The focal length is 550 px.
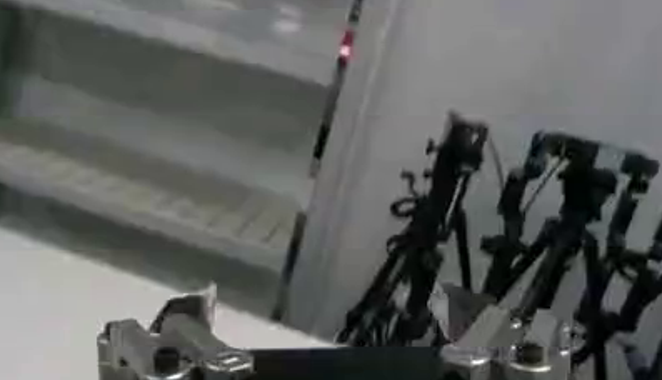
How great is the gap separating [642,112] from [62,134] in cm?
152.4

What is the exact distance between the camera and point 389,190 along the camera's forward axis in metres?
1.523

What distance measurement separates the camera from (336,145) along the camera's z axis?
53.53 inches

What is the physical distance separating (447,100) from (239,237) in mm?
719

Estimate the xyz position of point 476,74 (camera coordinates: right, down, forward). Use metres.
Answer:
(0.384, -0.307, 1.471)

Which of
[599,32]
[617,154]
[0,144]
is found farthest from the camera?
[599,32]

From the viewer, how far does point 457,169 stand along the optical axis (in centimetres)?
98.3

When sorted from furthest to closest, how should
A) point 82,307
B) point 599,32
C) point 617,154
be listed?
point 599,32 > point 617,154 > point 82,307

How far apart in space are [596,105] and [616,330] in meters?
0.582

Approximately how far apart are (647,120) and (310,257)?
95.2cm

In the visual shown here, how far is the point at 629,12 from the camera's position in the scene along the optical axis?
1.409 metres

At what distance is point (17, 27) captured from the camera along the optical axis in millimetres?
1422

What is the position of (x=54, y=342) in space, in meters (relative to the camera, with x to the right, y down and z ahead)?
(-0.269, 0.148, 0.528)

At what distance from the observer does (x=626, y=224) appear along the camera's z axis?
3.988 ft

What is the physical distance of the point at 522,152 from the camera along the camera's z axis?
1.497m

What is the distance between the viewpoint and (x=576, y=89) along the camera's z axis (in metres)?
1.459

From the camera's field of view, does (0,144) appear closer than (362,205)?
Yes

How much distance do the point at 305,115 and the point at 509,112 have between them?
0.550 m

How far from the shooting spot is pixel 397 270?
1.110m

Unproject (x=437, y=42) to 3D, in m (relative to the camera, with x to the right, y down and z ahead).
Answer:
(0.281, -0.389, 1.462)

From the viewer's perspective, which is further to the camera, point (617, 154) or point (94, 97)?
point (94, 97)

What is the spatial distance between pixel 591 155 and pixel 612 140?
1.564 feet
